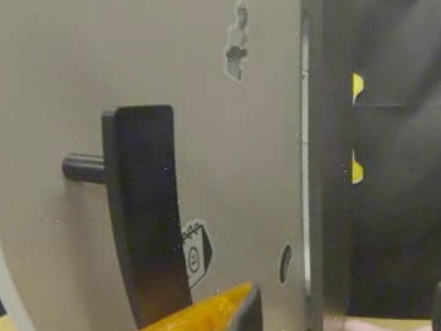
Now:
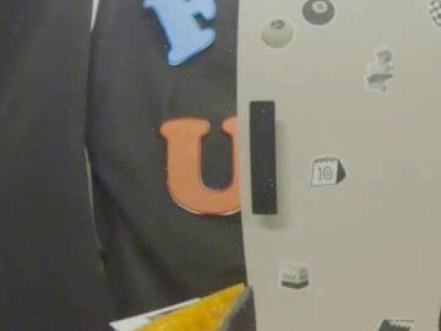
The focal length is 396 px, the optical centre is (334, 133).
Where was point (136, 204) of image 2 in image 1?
hidden
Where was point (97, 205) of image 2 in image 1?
hidden
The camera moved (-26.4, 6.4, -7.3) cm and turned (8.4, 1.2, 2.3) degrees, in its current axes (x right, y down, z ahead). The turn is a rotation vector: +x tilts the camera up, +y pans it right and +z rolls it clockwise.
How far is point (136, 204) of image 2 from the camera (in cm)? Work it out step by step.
Match in image 1: hidden, so can't triangulate
Depth by eye ≈ 105.9 cm
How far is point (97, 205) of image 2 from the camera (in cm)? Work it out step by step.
Match in image 1: hidden, so can't triangulate
Depth by eye ≈ 108.9 cm
